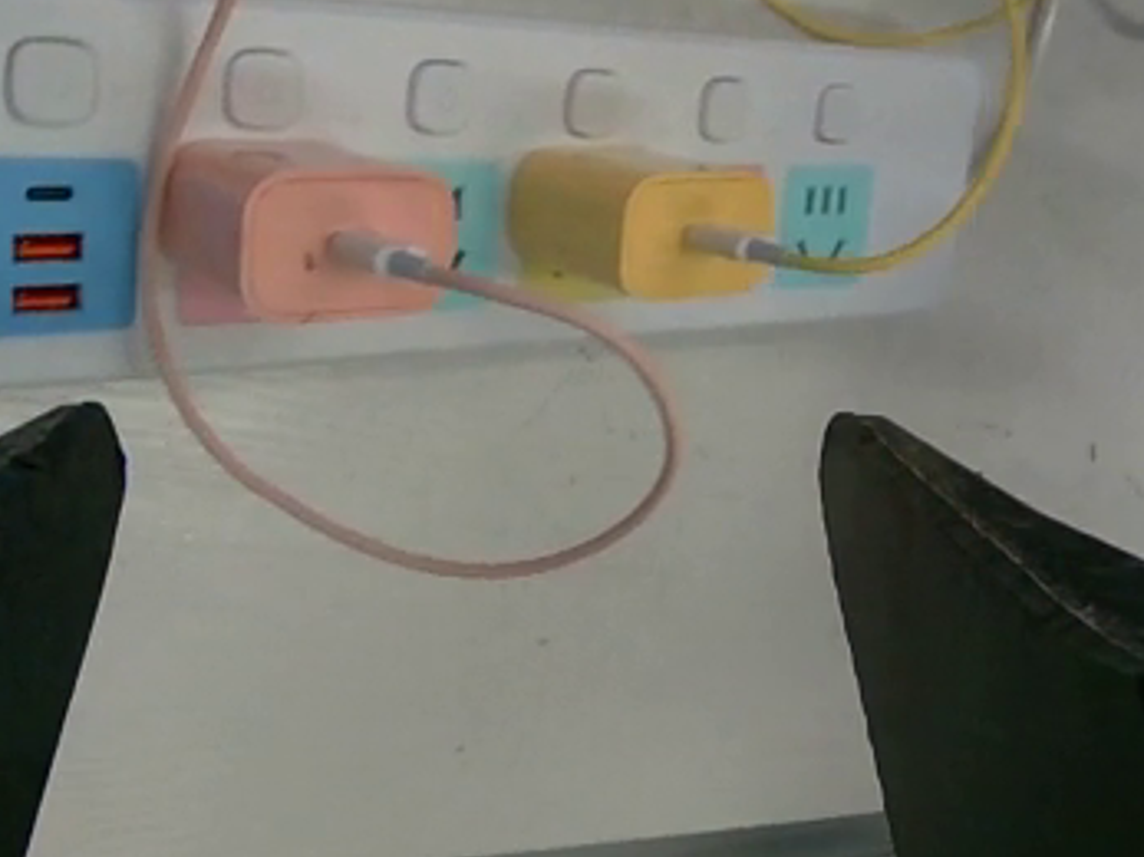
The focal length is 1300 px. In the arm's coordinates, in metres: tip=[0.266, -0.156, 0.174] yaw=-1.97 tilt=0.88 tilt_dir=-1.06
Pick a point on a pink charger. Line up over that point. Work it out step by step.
Pink charger: pixel (255, 209)
Where the gripper would land: (100, 260)
Gap right in the image ≈ 0.014 m
Gap up in the image ≈ 0.013 m
Image right, in the arm's axes = (cos(yaw), sin(yaw)) = (cos(-1.97), sin(-1.97)) = (-0.389, -0.921)
Image up, in the arm's axes = (-sin(yaw), cos(yaw)) = (0.921, -0.389)
Move = gap right * image right + gap up * image up = 0.014 * (-0.389, -0.921) + 0.013 * (0.921, -0.389) = (0.007, -0.018) m
New position = tip + move = (0.266, -0.156) + (0.007, -0.018) = (0.273, -0.174) m
Length of the move = sqrt(0.007^2 + (-0.018)^2) = 0.019 m
Lined up already (within 0.02 m)? 0.019 < 0.02, so yes
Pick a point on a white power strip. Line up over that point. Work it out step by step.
White power strip: pixel (4, 93)
Where the gripper would land: (100, 260)
Gap right in the image ≈ -0.016 m
Gap up in the image ≈ 0.032 m
Image right, in the arm's axes = (cos(yaw), sin(yaw)) = (cos(-1.97), sin(-1.97)) = (-0.389, -0.921)
Image up, in the arm's axes = (-sin(yaw), cos(yaw)) = (0.921, -0.389)
Move = gap right * image right + gap up * image up = -0.016 * (-0.389, -0.921) + 0.032 * (0.921, -0.389) = (0.036, 0.002) m
New position = tip + move = (0.266, -0.156) + (0.036, 0.002) = (0.302, -0.154) m
Length of the move = sqrt(0.036^2 + 0.002^2) = 0.036 m
Lined up already (within 0.02 m)? 0.036 >= 0.02, so no
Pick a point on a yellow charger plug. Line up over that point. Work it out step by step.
Yellow charger plug: pixel (598, 215)
Where the gripper would land: (100, 260)
Gap right in the image ≈ 0.094 m
Gap up in the image ≈ 0.004 m
Image right, in the arm's axes = (cos(yaw), sin(yaw)) = (cos(-1.97), sin(-1.97)) = (-0.389, -0.921)
Image up, in the arm's axes = (-sin(yaw), cos(yaw)) = (0.921, -0.389)
Move = gap right * image right + gap up * image up = 0.094 * (-0.389, -0.921) + 0.004 * (0.921, -0.389) = (-0.033, -0.088) m
New position = tip + move = (0.266, -0.156) + (-0.033, -0.088) = (0.233, -0.244) m
Length of the move = sqrt((-0.033)^2 + (-0.088)^2) = 0.094 m
Lined up already (within 0.02 m)? 0.094 >= 0.02, so no
